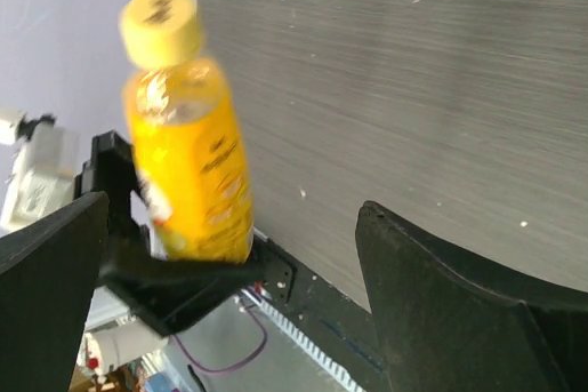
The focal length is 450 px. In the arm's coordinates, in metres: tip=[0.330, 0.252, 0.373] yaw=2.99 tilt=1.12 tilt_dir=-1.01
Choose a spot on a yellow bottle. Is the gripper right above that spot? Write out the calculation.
Yellow bottle: at (179, 111)
Going straight down, the gripper lands at: (583, 143)
Error right in the picture ≈ -0.076 m
Error up in the picture ≈ 0.029 m
Picture right, in the arm's axes = (cos(yaw), sin(yaw)) = (cos(2.99), sin(2.99)) = (-0.989, 0.151)
Picture up, in the arm's axes = (-sin(yaw), cos(yaw)) = (-0.151, -0.989)
Move = error right · picture right + error up · picture up = -0.076 · (-0.989, 0.151) + 0.029 · (-0.151, -0.989) = (0.071, -0.040) m
New position = tip + move = (0.330, 0.252) + (0.071, -0.040) = (0.401, 0.212) m
Distance to move = √(0.071² + (-0.040)²) = 0.081 m
Lined up (within 0.02 m)? 0.081 ≥ 0.02, so no
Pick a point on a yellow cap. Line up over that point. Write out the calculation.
Yellow cap: at (161, 29)
Going straight down, the gripper lands at: (583, 143)
Error right in the picture ≈ -0.069 m
Error up in the picture ≈ 0.066 m
Picture right, in the arm's axes = (cos(yaw), sin(yaw)) = (cos(2.99), sin(2.99)) = (-0.989, 0.151)
Picture up, in the arm's axes = (-sin(yaw), cos(yaw)) = (-0.151, -0.989)
Move = error right · picture right + error up · picture up = -0.069 · (-0.989, 0.151) + 0.066 · (-0.151, -0.989) = (0.058, -0.076) m
New position = tip + move = (0.330, 0.252) + (0.058, -0.076) = (0.388, 0.176) m
Distance to move = √(0.058² + (-0.076)²) = 0.096 m
Lined up before moving (within 0.02 m)? 0.096 ≥ 0.02, so no
